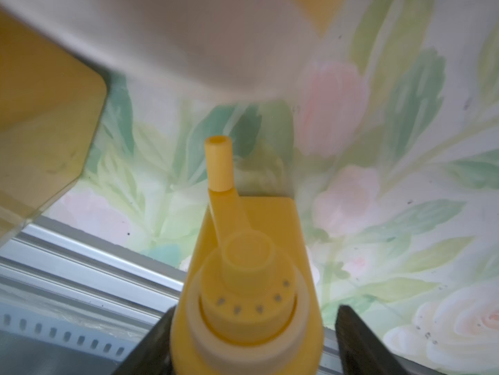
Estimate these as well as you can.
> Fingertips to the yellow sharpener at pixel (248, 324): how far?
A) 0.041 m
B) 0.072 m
A) 0.041 m
